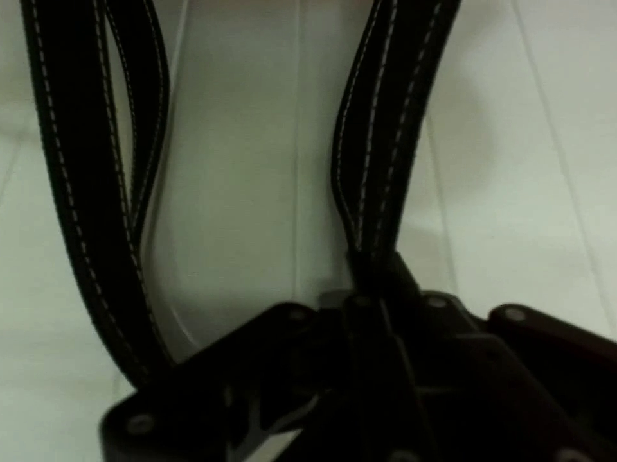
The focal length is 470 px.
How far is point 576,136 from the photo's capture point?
31.8cm

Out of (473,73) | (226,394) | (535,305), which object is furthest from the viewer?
(473,73)

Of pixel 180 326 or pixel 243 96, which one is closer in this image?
pixel 180 326

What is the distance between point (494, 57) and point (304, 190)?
0.186 m

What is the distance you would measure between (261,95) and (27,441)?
23.0 cm

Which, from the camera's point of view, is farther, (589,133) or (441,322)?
(589,133)

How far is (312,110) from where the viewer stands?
305 mm

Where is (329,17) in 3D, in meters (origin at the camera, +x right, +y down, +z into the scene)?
(0.015, -0.157, 0.348)

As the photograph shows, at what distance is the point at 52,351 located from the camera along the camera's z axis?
0.221 metres

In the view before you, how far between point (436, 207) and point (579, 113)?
0.135m

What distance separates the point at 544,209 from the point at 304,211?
14.3cm

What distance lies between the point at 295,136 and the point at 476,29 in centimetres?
17.8

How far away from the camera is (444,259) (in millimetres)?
265

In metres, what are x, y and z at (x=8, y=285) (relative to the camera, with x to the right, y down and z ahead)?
(-0.154, 0.028, 0.234)

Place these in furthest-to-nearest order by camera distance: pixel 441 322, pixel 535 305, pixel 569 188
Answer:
pixel 569 188 > pixel 535 305 > pixel 441 322

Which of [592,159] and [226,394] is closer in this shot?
[226,394]

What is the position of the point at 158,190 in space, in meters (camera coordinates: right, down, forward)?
(-0.086, -0.023, 0.266)

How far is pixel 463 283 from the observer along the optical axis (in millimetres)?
259

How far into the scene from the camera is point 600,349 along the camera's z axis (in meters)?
0.109

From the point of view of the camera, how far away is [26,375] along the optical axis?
0.705ft

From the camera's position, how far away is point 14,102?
288 millimetres

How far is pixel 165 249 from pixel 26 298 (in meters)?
0.072

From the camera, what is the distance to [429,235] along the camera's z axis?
10.70 inches
